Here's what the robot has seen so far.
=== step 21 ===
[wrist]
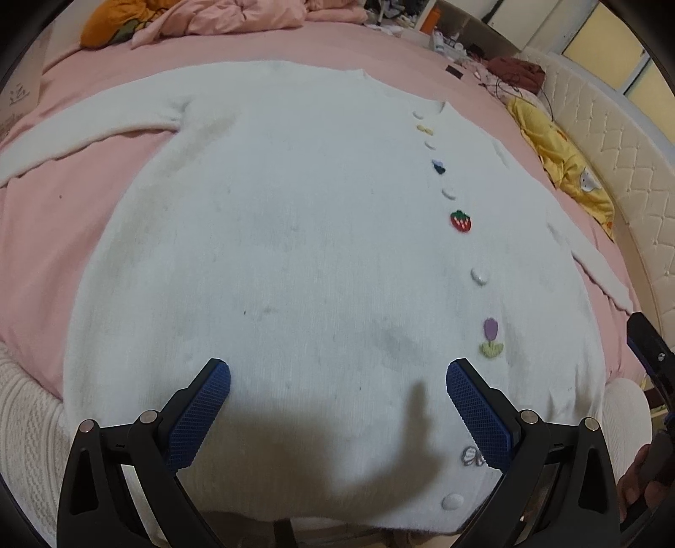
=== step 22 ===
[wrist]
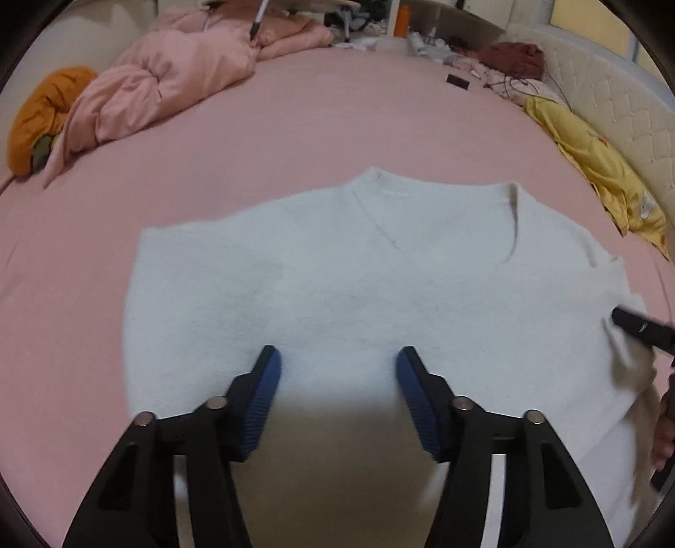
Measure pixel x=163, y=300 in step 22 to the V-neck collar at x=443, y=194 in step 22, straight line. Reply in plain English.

Pixel x=163, y=300 in step 22 and the V-neck collar at x=443, y=194 in step 22 are 22.1 centimetres apart.

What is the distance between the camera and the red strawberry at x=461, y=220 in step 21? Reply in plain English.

The distance from the camera to the red strawberry at x=461, y=220 in step 21 is 19.6 centimetres.

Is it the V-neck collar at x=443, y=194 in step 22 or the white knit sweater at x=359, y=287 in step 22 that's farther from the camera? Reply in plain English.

Between the V-neck collar at x=443, y=194 in step 22 and the white knit sweater at x=359, y=287 in step 22, the one lying at greater depth is the V-neck collar.

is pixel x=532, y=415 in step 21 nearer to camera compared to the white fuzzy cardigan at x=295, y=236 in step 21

Yes.

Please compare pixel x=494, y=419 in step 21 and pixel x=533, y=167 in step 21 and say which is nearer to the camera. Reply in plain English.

Pixel x=494, y=419 in step 21 and pixel x=533, y=167 in step 21 differ in depth, and the closer of them is pixel x=494, y=419 in step 21.

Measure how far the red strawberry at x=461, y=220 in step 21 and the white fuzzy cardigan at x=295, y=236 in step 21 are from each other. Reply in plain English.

Measured point to point, the red strawberry at x=461, y=220 in step 21 and the white fuzzy cardigan at x=295, y=236 in step 21 are 13.7 centimetres apart.

